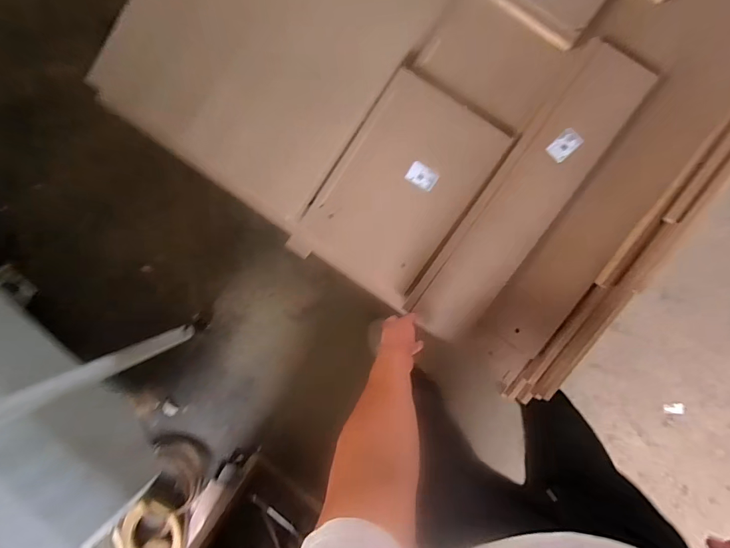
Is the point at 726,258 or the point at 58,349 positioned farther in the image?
the point at 58,349

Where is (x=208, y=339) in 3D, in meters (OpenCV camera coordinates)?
(-0.600, 0.251, 1.421)

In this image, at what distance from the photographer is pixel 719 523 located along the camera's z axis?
123.7 centimetres

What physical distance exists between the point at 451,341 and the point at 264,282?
809 mm

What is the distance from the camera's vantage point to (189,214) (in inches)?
66.64

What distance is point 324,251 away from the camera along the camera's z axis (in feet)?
2.786

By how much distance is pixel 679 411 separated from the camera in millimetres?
1251

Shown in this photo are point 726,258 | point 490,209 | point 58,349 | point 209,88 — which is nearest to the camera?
point 490,209

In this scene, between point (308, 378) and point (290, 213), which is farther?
point (308, 378)

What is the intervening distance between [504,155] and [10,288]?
1831mm

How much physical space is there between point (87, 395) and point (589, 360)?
1497 millimetres

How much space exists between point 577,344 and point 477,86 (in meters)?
0.588

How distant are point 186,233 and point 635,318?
5.954 feet

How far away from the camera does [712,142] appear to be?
0.718 meters

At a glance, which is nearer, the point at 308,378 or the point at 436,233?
the point at 436,233

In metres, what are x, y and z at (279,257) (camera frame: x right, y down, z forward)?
(-0.313, -0.062, 1.358)

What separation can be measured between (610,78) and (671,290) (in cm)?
85.2

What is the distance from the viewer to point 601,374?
4.163 feet

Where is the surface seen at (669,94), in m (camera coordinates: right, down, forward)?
(0.705, -0.414, 0.858)

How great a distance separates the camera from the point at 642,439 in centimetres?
126.4

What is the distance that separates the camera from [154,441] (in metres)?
1.434

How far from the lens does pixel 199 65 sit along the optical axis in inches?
34.79

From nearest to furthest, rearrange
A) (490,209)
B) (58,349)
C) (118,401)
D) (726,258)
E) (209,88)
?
1. (490,209)
2. (209,88)
3. (118,401)
4. (726,258)
5. (58,349)
